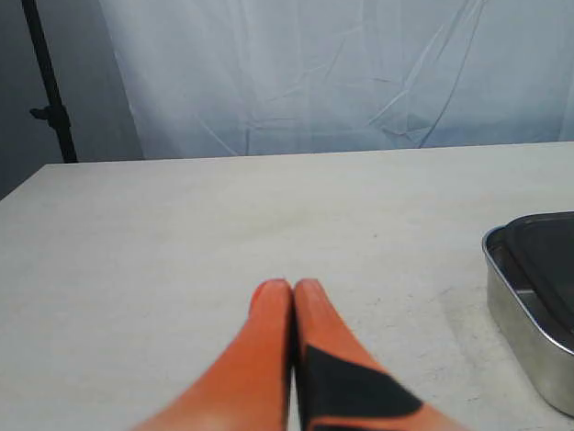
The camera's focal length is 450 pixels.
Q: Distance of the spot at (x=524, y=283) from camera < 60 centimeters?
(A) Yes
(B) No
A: A
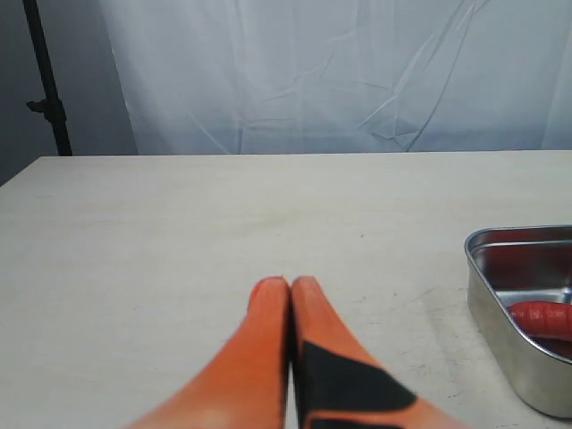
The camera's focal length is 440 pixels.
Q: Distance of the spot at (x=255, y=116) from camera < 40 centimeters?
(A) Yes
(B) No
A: B
